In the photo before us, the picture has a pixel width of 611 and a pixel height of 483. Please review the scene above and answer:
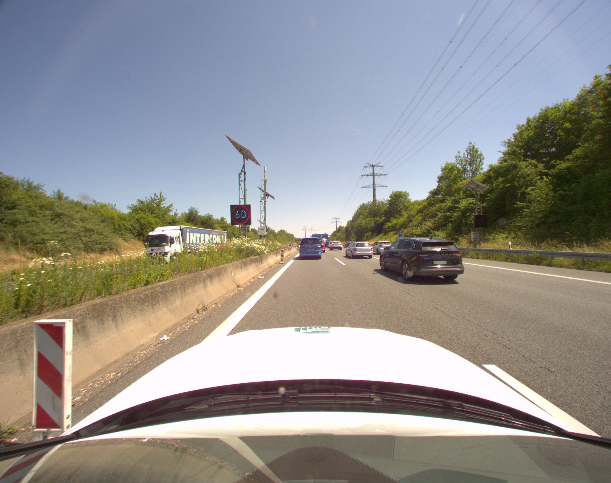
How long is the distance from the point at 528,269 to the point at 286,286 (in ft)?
38.0

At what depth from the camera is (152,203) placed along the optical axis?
43.9 metres

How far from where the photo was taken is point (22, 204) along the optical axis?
22.3 meters

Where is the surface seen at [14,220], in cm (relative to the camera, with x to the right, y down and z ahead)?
(-2754, -181, 2129)

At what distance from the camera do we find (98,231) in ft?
91.5

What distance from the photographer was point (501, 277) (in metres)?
8.89

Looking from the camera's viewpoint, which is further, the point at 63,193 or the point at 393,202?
the point at 393,202

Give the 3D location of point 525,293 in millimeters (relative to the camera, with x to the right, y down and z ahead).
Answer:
(5785, 1420, 6122)

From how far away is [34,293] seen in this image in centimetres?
264

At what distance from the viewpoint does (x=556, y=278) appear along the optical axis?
831 cm

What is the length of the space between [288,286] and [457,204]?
97.4 ft

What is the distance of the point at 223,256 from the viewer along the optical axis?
895 centimetres

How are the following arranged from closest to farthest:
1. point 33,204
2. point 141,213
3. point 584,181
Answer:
1. point 584,181
2. point 33,204
3. point 141,213

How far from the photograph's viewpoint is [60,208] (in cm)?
2525

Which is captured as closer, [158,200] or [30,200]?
[30,200]

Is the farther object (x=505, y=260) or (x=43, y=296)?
(x=505, y=260)

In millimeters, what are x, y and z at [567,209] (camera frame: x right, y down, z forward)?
(17829, -2090, 15789)

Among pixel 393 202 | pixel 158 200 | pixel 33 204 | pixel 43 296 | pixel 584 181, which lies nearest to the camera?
pixel 43 296

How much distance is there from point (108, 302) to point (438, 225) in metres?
33.5

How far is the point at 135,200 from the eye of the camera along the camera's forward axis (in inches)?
1602

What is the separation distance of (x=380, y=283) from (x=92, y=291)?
7.36 m

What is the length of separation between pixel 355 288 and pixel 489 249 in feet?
49.0

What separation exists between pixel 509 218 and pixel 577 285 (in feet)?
61.0
